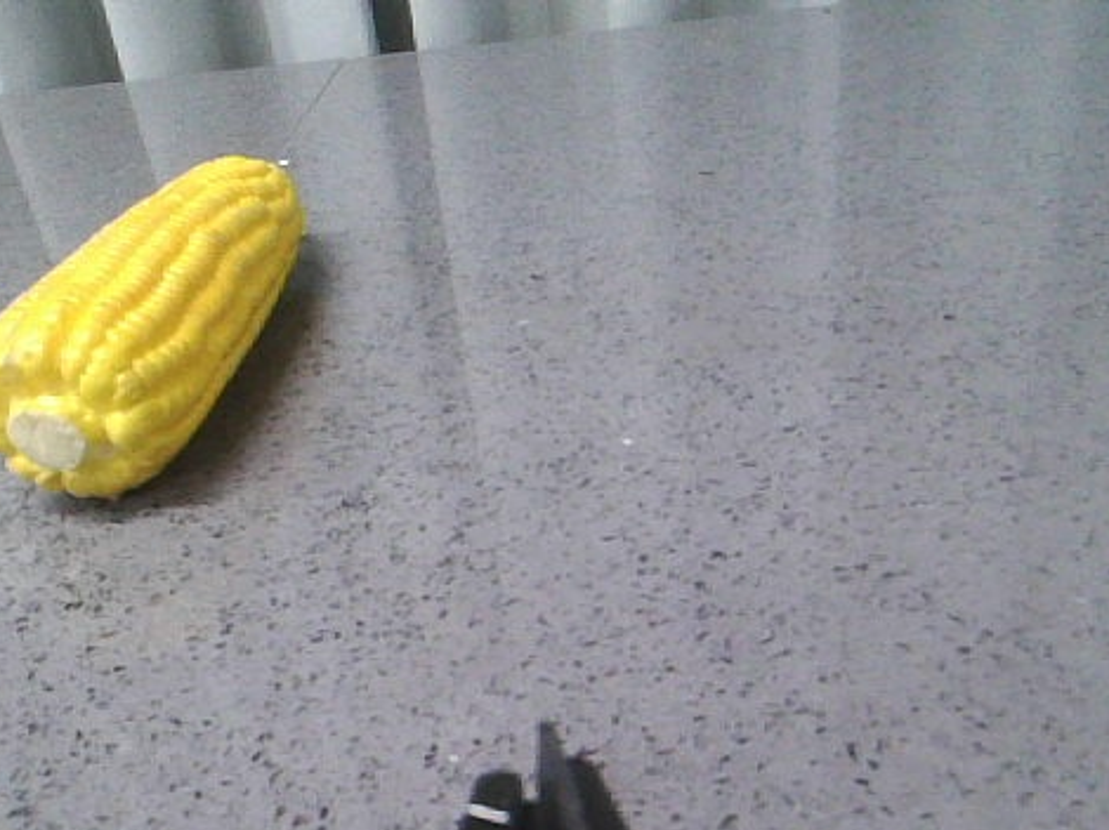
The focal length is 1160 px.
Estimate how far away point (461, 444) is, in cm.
28.6
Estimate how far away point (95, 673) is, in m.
0.227
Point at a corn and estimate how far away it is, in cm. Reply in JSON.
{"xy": [95, 376], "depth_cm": 25.8}
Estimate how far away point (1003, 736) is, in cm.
18.7
